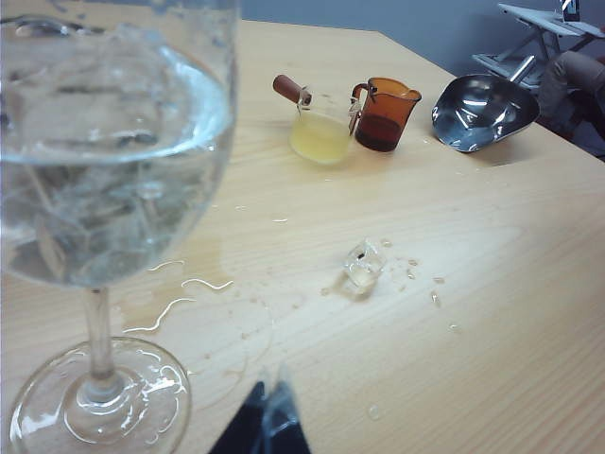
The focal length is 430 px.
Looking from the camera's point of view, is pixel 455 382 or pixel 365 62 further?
pixel 365 62

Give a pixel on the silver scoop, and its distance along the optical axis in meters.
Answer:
(481, 111), 0.581 meters

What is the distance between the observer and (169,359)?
22.4 cm

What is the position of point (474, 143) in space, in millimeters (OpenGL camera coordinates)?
(199, 103, -525)

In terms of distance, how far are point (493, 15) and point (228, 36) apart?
283.2 cm

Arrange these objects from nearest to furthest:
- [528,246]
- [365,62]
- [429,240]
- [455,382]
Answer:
[455,382] < [429,240] < [528,246] < [365,62]

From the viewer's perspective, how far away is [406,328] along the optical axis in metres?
0.28

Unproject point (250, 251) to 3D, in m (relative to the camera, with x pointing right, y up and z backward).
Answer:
(-0.042, -0.016, -0.302)

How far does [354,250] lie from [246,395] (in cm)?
14.2

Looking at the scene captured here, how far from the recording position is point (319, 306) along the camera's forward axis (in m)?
0.28

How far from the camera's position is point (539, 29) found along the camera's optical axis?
9.163ft

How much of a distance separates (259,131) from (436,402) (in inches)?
12.13

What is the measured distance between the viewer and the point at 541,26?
2660 mm

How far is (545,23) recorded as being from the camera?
8.747 ft

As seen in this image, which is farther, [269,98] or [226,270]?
[269,98]

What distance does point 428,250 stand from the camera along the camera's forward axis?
0.35 metres

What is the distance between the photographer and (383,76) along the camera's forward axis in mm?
692

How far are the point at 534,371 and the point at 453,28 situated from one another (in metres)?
2.91
